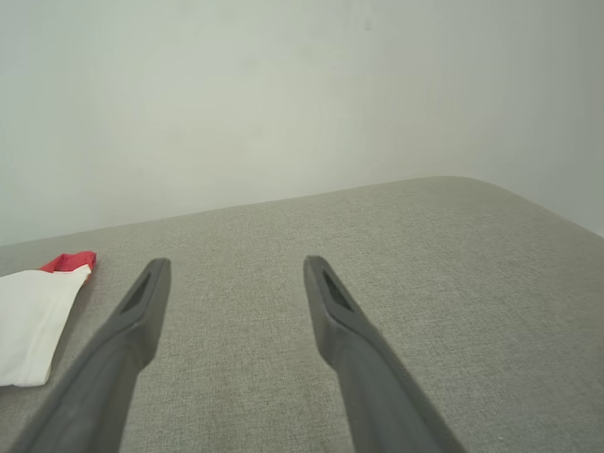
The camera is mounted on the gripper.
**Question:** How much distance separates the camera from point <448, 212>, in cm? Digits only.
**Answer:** 38.3

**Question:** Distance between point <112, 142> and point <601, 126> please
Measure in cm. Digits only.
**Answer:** 85.2

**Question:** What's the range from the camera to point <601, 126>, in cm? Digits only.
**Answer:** 66.4

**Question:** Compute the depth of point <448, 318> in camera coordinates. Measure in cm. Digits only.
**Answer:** 23.9

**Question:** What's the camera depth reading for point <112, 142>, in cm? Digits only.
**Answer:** 53.2

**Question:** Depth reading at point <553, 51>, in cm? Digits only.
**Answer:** 60.1

